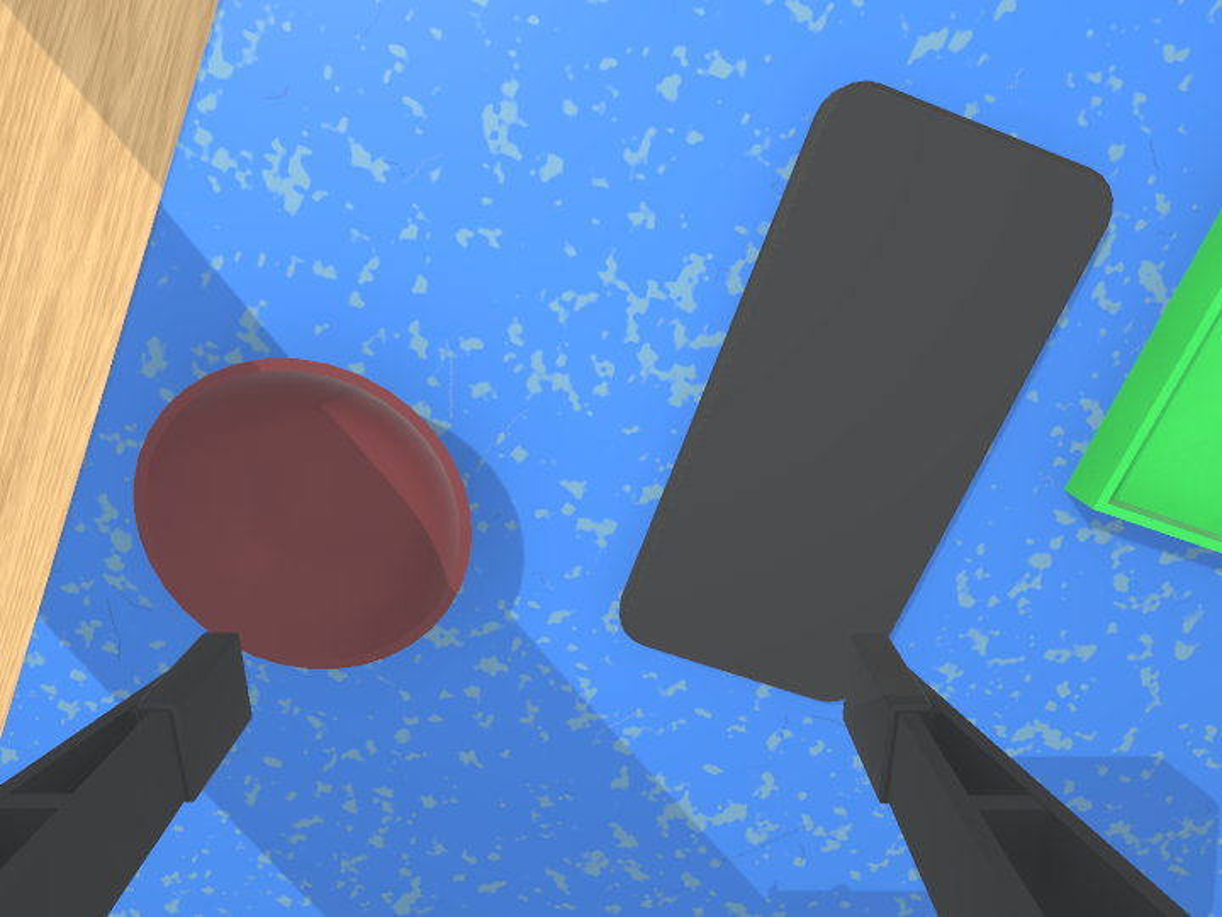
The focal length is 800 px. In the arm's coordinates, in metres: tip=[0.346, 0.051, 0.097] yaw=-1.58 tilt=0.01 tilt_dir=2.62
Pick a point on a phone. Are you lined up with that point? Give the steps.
Phone: pixel (859, 386)
Where the gripper would land: (578, 454)
Error right in the image ≈ 0.074 m
Error up in the image ≈ 0.021 m
Image right, in the arm's axes = (cos(yaw), sin(yaw)) = (cos(-1.58), sin(-1.58)) = (-0.009, -1.000)
Image up, in the arm's axes = (-sin(yaw), cos(yaw)) = (1.000, -0.009)
Move = error right × image right + error up × image up = 0.074 × (-0.009, -1.000) + 0.021 × (1.000, -0.009) = (0.020, -0.074) m
Target = tip + move = (0.346, 0.051) + (0.020, -0.074) = (0.366, -0.023) m
Distance to move = √(0.020² + (-0.074)²) = 0.077 m
Lined up (within 0.02 m)? 0.077 ≥ 0.02, so no
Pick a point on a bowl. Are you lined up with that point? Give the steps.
Bowl: pixel (302, 513)
Where the gripper would land: (578, 454)
Error right in the image ≈ -0.078 m
Error up in the image ≈ -0.017 m
Image right, in the arm's axes = (cos(yaw), sin(yaw)) = (cos(-1.58), sin(-1.58)) = (-0.009, -1.000)
Image up, in the arm's axes = (-sin(yaw), cos(yaw)) = (1.000, -0.009)
Move = error right × image right + error up × image up = -0.078 × (-0.009, -1.000) + (-0.017) × (1.000, -0.009) = (-0.016, 0.078) m
Target = tip + move = (0.346, 0.051) + (-0.016, 0.078) = (0.330, 0.129) m
Distance to move = √((-0.016)² + 0.078²) = 0.080 m
Lined up (within 0.02 m)? 0.080 ≥ 0.02, so no
